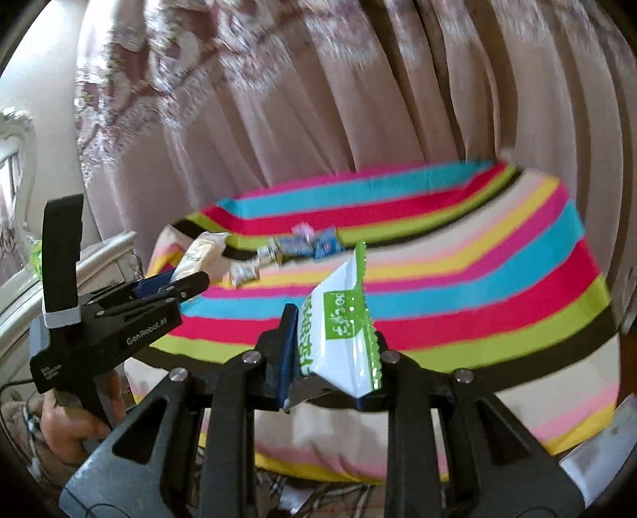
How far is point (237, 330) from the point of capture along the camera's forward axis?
14.83 inches

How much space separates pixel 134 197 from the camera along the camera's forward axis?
25.06 inches

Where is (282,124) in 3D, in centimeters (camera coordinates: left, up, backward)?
(10.4, 33.1, -58.6)

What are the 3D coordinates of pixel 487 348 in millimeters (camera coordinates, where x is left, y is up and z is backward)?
(-193, -117, -218)

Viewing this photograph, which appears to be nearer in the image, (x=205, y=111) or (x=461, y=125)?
(x=461, y=125)

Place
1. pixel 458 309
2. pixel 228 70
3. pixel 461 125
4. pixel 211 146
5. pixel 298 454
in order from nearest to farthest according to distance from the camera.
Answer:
pixel 298 454, pixel 458 309, pixel 461 125, pixel 228 70, pixel 211 146

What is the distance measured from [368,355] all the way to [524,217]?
40.7 cm

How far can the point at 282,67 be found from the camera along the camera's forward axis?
0.49 meters

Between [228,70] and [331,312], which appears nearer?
[331,312]

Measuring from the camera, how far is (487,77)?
0.33 m

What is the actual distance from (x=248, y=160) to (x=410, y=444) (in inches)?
29.72

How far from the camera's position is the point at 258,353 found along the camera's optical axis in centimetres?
8.3

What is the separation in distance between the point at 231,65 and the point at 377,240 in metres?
0.64

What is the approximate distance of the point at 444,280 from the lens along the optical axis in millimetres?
365

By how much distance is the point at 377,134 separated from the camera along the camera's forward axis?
0.54 meters

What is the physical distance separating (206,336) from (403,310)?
13.04 inches

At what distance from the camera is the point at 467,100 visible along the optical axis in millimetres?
392

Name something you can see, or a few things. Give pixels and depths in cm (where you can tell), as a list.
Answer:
- green-and-white snack packet (342, 335): 8.5 cm
- pale wrapped biscuit (203, 253)
